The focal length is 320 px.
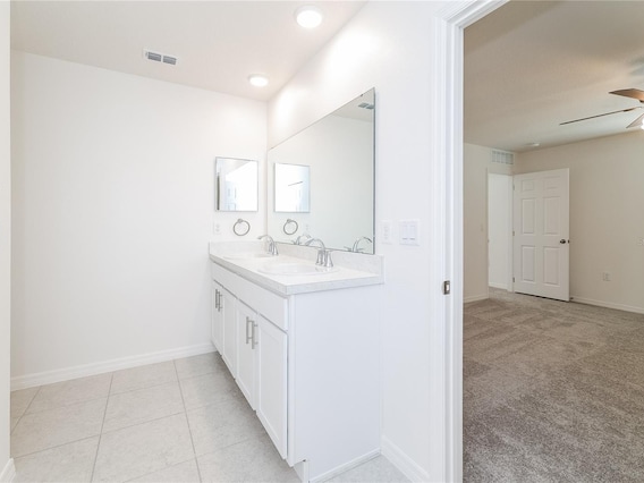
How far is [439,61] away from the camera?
53.3 inches

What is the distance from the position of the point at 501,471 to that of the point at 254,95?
10.7 ft

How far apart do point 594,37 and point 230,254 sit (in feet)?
10.5

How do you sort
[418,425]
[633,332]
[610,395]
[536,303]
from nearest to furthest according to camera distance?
1. [418,425]
2. [610,395]
3. [633,332]
4. [536,303]

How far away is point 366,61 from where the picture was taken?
180 cm

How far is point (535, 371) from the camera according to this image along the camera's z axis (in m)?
2.56

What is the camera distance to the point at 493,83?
2896 mm

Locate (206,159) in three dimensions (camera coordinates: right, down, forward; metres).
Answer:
(-1.06, -0.76, 2.90)

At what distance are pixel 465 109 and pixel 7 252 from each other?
4014mm

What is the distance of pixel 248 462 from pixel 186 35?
8.35ft

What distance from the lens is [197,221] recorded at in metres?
2.89

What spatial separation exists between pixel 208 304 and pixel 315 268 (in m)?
1.41

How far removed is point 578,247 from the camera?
498 cm

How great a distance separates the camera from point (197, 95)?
285 centimetres

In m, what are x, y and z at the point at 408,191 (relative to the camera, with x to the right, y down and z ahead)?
(0.41, -0.24, 1.52)

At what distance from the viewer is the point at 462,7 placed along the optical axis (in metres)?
1.26

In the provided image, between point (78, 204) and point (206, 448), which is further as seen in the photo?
point (78, 204)

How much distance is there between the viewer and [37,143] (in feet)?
7.58

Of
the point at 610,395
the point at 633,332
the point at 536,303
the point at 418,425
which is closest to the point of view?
the point at 418,425

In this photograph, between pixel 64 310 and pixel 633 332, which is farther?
pixel 633 332

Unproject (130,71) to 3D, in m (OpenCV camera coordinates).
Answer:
(-1.56, -1.38, 2.56)

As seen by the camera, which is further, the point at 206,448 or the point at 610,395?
the point at 610,395

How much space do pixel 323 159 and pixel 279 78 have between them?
929mm
